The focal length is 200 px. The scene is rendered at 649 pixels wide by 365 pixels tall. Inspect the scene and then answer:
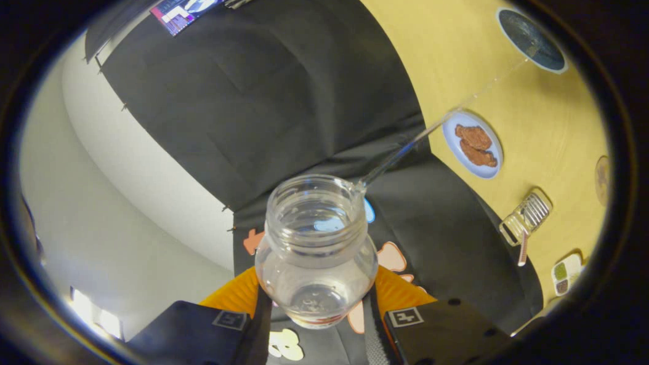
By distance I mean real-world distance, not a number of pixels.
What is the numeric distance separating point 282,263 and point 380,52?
3.279ft

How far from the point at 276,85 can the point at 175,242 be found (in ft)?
8.667

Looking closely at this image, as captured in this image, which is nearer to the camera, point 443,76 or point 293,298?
point 293,298

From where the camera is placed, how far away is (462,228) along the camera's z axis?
536 mm

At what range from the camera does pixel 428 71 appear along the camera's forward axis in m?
0.353

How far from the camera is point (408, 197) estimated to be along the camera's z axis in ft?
2.374

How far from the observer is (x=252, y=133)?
40.87 inches

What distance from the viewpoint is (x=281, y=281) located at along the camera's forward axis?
9.1 centimetres

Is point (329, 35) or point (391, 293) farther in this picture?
point (329, 35)

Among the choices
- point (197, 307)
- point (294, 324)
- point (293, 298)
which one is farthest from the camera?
point (294, 324)

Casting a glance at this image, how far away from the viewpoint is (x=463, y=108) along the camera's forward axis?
1.095ft

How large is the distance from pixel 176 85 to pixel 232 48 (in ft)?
1.221

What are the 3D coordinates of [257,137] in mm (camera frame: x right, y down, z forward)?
(-376, -290, 1063)

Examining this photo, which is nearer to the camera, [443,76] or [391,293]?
[391,293]

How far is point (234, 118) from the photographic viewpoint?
0.955 m

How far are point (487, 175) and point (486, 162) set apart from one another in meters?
0.039

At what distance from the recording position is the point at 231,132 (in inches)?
40.17

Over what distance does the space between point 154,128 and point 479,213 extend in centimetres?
168.6

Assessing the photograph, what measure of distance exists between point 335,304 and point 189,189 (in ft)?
5.982

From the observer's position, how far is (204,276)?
2.207m

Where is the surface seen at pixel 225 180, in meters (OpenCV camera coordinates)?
(-0.693, -0.021, 1.302)

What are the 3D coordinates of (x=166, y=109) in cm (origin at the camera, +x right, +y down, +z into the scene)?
(-88.6, -47.5, 80.5)

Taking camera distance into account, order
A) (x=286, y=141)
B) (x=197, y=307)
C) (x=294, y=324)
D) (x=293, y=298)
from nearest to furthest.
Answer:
(x=197, y=307) < (x=293, y=298) < (x=294, y=324) < (x=286, y=141)
